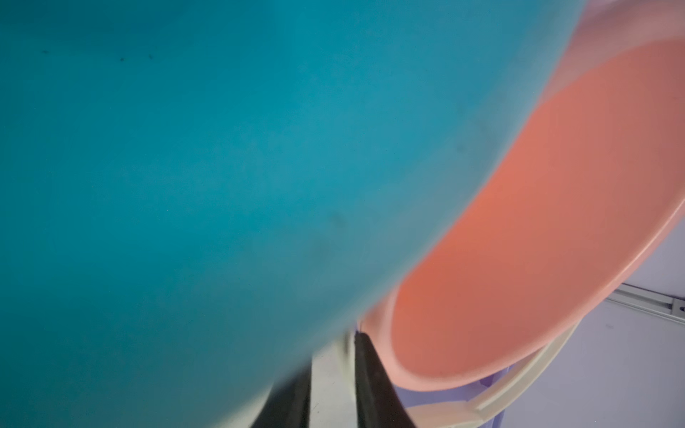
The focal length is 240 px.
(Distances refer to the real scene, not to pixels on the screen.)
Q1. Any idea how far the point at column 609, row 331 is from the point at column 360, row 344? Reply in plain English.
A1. About 66.4 cm apart.

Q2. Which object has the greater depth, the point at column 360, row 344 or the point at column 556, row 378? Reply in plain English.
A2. Looks like the point at column 556, row 378.

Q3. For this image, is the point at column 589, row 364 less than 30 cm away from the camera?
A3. Nope

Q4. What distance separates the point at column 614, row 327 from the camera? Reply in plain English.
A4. Roughly 45.2 cm from the viewpoint.

